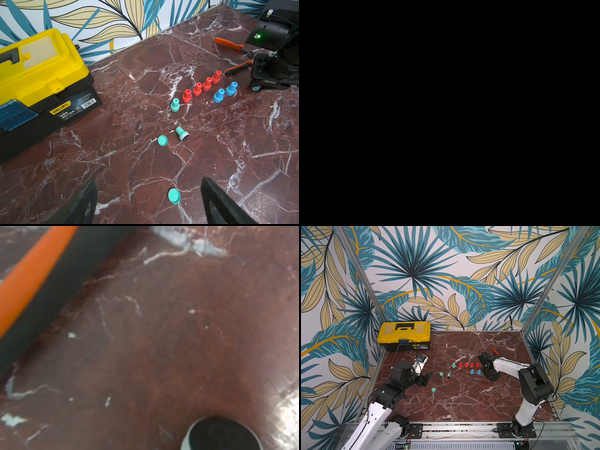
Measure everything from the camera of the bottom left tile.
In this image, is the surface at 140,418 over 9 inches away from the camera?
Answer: No
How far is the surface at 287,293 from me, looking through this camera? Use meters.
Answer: 0.082
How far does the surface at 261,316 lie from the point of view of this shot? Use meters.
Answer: 0.085
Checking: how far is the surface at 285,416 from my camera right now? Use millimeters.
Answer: 89
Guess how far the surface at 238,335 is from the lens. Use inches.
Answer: 3.5
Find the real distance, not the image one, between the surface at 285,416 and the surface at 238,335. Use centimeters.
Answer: 3.4
